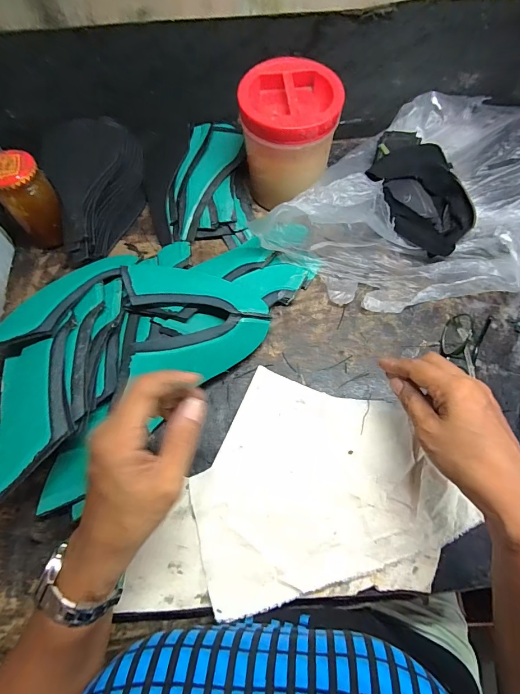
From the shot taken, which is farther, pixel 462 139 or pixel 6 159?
pixel 462 139

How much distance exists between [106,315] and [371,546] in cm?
34.9

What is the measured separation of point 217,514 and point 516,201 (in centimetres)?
54.9

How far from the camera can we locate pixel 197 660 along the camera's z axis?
0.207 meters

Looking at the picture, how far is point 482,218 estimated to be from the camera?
1.606ft

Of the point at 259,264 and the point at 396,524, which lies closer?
the point at 396,524

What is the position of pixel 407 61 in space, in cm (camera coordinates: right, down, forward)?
(21.9, -42.4, 51.4)

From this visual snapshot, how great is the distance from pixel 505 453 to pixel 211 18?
586 millimetres

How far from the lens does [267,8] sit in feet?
1.471

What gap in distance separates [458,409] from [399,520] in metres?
0.139

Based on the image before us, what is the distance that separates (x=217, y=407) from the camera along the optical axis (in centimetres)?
39.4

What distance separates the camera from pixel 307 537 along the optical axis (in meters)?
0.317

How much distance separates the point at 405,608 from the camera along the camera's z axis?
1.454 ft

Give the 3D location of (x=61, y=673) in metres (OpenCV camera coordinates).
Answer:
(-0.135, 0.221, 0.238)

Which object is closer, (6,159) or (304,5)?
(6,159)

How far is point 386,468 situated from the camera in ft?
1.122

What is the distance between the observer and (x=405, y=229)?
17.97 inches

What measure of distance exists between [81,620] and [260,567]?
5.53 inches

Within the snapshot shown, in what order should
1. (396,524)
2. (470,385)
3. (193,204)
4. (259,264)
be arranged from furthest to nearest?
1. (193,204)
2. (259,264)
3. (396,524)
4. (470,385)

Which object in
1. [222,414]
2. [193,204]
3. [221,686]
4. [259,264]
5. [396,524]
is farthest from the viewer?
[193,204]

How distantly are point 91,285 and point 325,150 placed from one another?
0.330 metres

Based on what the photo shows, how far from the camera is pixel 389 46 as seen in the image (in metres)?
0.495

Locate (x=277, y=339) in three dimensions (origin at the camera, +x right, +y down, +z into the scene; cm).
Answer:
(2.1, -0.8, 42.7)
